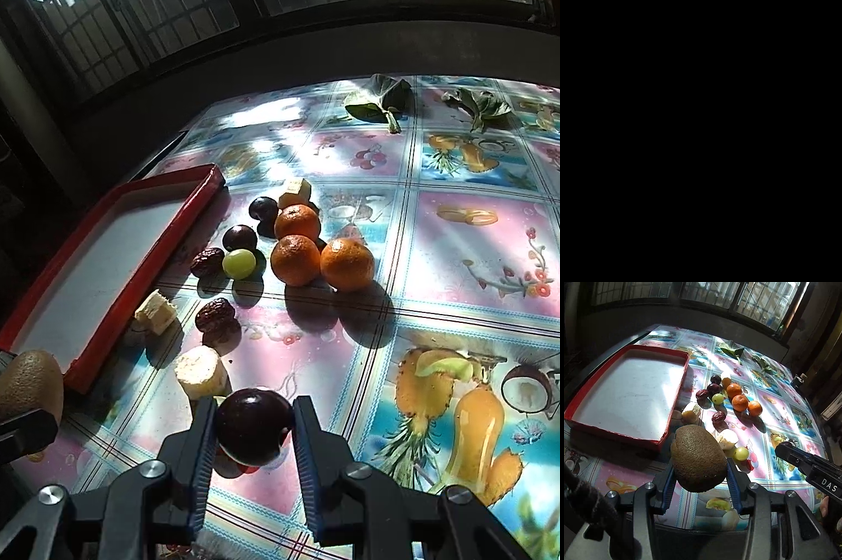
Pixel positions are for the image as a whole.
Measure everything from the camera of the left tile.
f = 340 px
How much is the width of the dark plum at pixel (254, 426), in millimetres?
25 millimetres
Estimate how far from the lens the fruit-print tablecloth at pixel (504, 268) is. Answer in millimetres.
184 millimetres
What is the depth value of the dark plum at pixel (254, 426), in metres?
0.105 metres
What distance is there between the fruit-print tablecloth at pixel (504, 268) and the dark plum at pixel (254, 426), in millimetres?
203 millimetres
